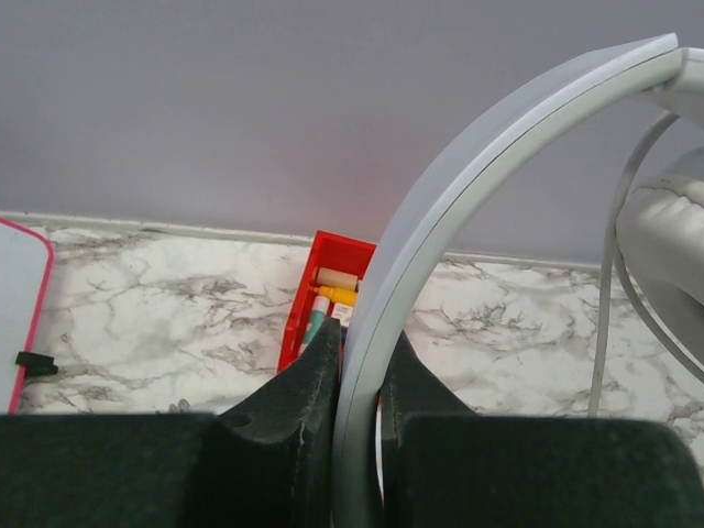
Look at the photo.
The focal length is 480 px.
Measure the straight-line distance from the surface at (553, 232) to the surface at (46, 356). approx. 64.3 centimeters
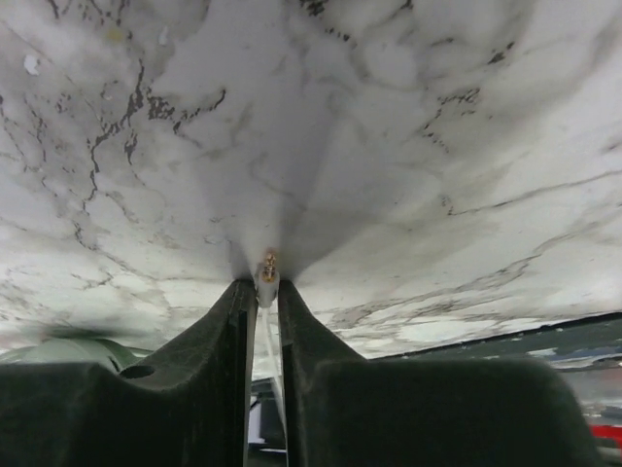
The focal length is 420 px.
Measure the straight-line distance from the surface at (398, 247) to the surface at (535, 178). approx. 4.0 centimeters
